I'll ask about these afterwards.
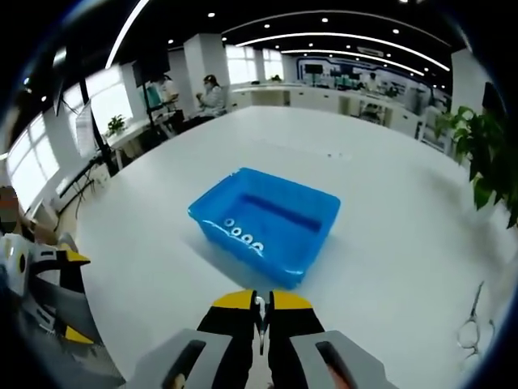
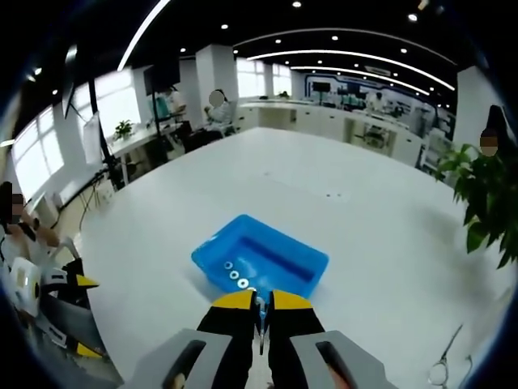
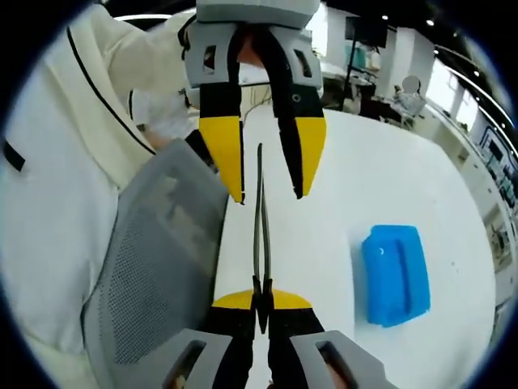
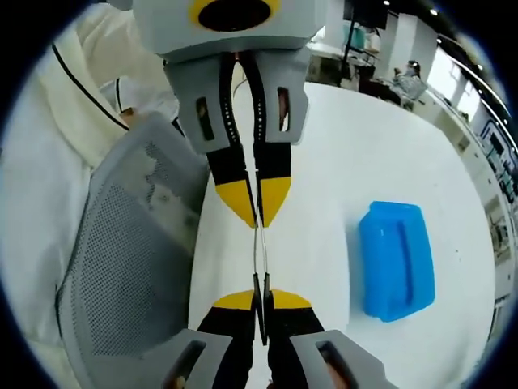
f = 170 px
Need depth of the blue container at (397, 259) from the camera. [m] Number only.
0.209
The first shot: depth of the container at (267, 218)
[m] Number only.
0.257
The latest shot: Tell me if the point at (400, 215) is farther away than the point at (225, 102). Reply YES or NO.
YES
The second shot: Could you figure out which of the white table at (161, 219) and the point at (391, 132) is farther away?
point at (391, 132)
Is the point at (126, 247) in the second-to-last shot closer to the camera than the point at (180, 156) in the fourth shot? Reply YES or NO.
YES
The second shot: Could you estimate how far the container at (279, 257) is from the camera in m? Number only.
0.280
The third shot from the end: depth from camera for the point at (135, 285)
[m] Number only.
0.234
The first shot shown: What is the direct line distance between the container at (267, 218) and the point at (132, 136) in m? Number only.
2.123
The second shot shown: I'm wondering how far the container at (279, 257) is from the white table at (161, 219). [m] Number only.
0.297
